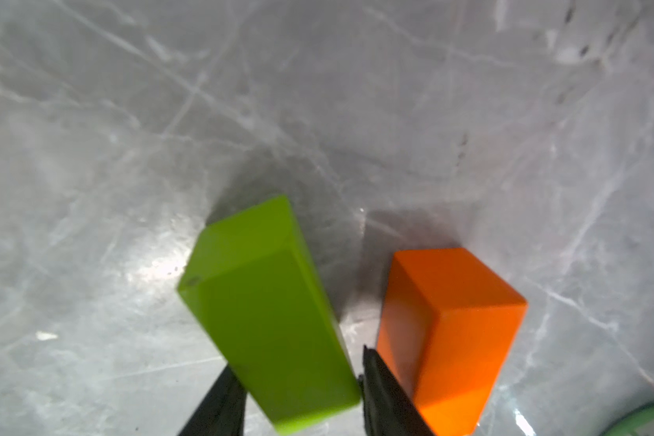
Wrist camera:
offset from gripper axis to the green bar	0.009 m left, then 0.043 m up
the orange block target offset from the gripper tips	0.043 m right, then 0.025 m up, then 0.008 m back
depth to the green bar	0.065 m
